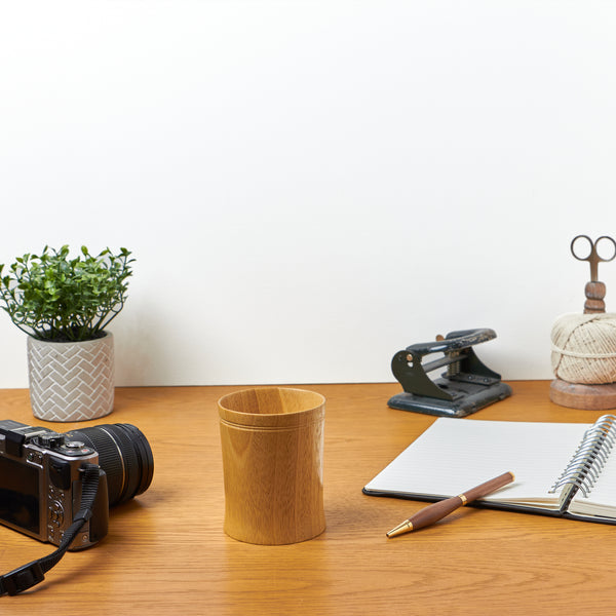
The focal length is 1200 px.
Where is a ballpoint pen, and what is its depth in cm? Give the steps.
Pixel: (449, 505)
Edges: (387, 535), (513, 475)
Span in the image = √((513 − 387)² + (535 − 475)²) = 140 px
True span ≈ 10.1 cm
Depth = focal length × true span / span in the image = 1200 × 10.1 / 140 = 86.6 cm
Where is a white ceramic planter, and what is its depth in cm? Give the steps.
Pixel: (71, 379)
Edges: (30, 383), (113, 374)
Span in the image = √((113 − 30)² + (383 − 374)²) = 83 px
True span ≈ 8.0 cm
Depth = focal length × true span / span in the image = 1200 × 8.0 / 83 = 115.7 cm
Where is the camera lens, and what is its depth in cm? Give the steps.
Pixel: (120, 458)
Edges: (99, 426), (142, 492)
Span in the image = √((142 − 99)² + (492 − 426)²) = 79 px
True span ≈ 5.9 cm
Depth = focal length × true span / span in the image = 1200 × 5.9 / 79 = 89.6 cm
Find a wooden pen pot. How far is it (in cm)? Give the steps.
Pixel: (272, 465)
Edges: (270, 387), (274, 543)
Span in the image = √((274 − 270)² + (543 − 387)²) = 156 px
True span ≈ 10.9 cm
Depth = focal length × true span / span in the image = 1200 × 10.9 / 156 = 83.8 cm
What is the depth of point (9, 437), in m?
0.86
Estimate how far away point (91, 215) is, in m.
1.28
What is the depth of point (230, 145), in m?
1.27
